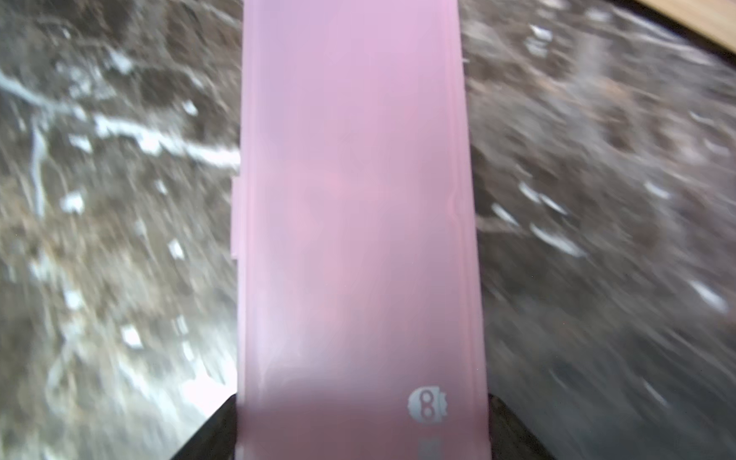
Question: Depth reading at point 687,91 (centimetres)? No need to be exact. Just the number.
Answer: 12

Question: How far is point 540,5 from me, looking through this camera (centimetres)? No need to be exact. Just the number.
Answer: 12

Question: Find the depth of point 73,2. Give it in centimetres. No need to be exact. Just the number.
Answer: 13

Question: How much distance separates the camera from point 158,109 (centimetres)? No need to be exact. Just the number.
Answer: 12

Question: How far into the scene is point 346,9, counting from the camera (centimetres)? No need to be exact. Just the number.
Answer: 11

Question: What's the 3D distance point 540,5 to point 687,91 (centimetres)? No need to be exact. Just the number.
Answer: 7

